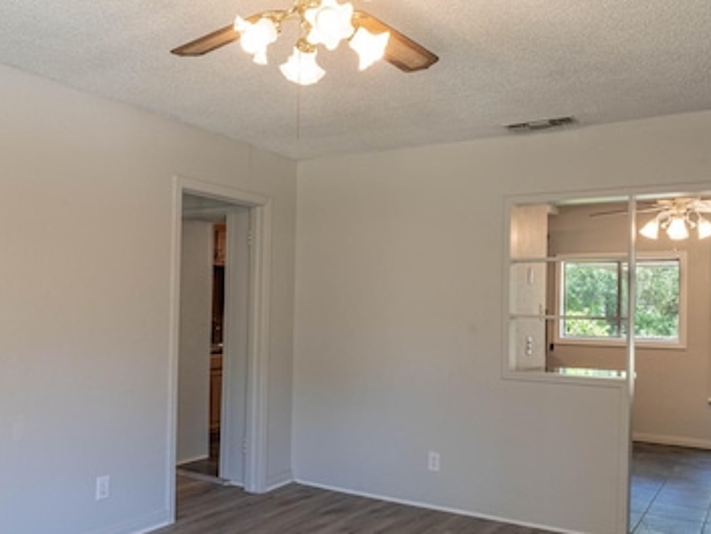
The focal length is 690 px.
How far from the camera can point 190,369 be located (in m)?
5.89

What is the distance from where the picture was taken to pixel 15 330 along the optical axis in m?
3.26

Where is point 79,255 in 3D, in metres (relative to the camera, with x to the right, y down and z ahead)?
(-1.45, -0.06, 3.59)

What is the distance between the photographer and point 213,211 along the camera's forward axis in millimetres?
5392

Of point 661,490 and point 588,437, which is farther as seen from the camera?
point 661,490

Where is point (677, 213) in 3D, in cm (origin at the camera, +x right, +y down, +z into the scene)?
(271, -44, 597)

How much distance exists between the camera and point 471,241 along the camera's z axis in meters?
4.61

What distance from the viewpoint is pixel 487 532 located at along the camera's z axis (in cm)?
414

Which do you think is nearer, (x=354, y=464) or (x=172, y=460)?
(x=172, y=460)

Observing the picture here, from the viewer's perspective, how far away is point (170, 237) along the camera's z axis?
4.10 meters

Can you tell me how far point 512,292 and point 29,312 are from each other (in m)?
2.84

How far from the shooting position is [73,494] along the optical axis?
3.54 m

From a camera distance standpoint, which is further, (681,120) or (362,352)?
(362,352)

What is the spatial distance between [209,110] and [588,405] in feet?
9.24

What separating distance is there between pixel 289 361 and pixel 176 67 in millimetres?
2556

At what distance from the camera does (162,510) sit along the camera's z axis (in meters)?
4.06

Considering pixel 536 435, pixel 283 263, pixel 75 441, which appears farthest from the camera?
pixel 283 263

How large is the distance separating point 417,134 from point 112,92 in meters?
1.89

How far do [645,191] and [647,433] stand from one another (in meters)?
3.99

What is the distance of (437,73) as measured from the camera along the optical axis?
3.35m

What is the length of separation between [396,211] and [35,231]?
242 cm

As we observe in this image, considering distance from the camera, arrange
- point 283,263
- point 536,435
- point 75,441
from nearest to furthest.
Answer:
point 75,441 → point 536,435 → point 283,263

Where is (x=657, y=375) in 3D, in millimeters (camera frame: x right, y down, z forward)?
(3068, 1108, 7158)
